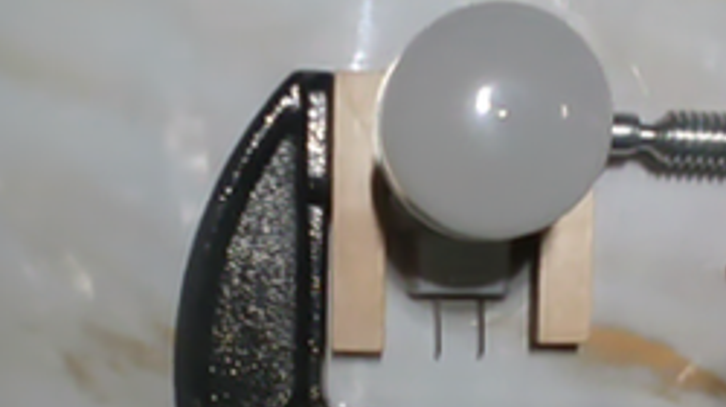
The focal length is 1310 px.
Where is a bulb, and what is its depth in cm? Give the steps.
Location: (492, 94)
Opposite edges: (495, 4), (495, 239)
Apparent size = 239 - 4 = 235 px
Actual size: about 4.8 cm
Depth = focal length * actual size / apparent size = 1310 * 4.8 / 235 = 26.8 cm
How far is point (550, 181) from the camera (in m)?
0.274
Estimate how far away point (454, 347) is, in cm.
37.8
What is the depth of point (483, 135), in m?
0.270
